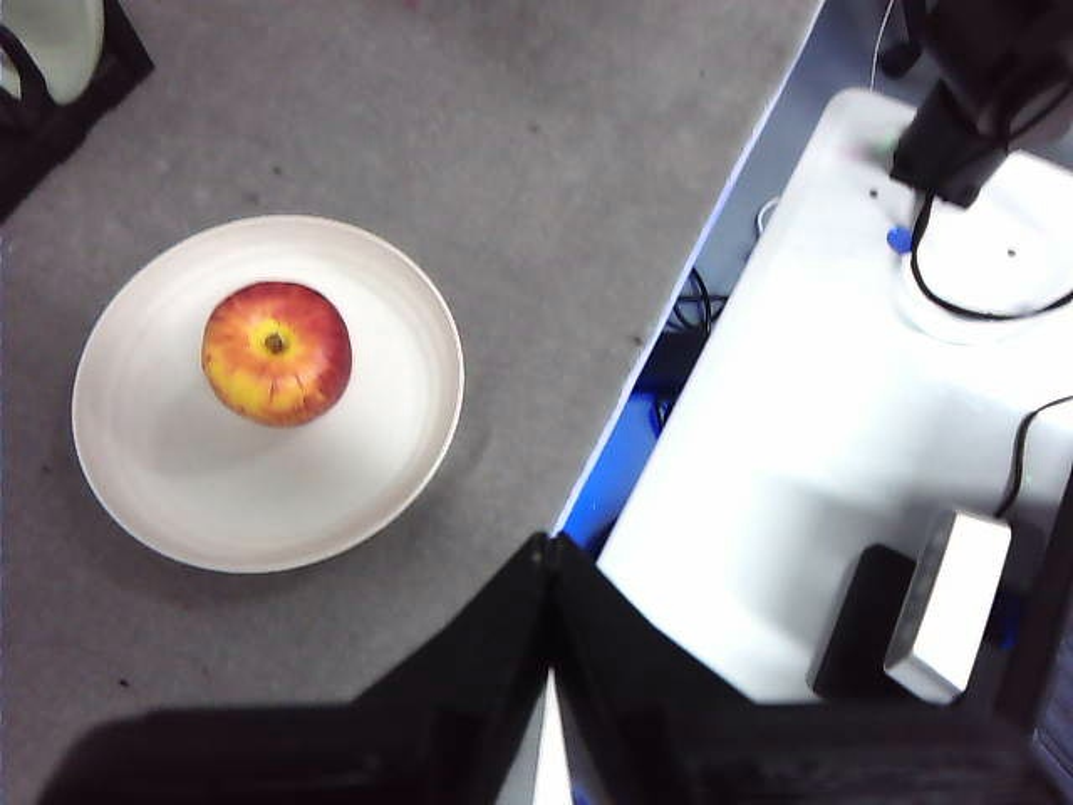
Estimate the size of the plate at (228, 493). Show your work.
Actual size ≈ 19.9 cm
Edge pixels: (74, 394), (461, 394)
Size in pixels = 461 - 74 = 387 px
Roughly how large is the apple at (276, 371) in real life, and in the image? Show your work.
Actual size ≈ 7.3 cm
Edge pixels: (276, 282), (276, 425)
Size in pixels = 425 - 282 = 143 px
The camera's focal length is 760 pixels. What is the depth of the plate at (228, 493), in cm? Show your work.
Depth = focal length · actual size / size in pixels = 760 · 19.9 / 387 = 39.1 cm
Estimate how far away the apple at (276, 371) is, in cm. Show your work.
Depth = focal length · actual size / size in pixels = 760 · 7.3 / 143 = 38.8 cm
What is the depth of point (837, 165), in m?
0.504
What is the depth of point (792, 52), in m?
0.531
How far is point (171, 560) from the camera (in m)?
0.393
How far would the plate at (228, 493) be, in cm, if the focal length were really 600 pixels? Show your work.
Depth = focal length · actual size / size in pixels = 600 · 19.9 / 387 = 30.9 cm
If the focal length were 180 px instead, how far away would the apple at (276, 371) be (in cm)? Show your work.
Depth = focal length · actual size / size in pixels = 180 · 7.3 / 143 = 9.2 cm
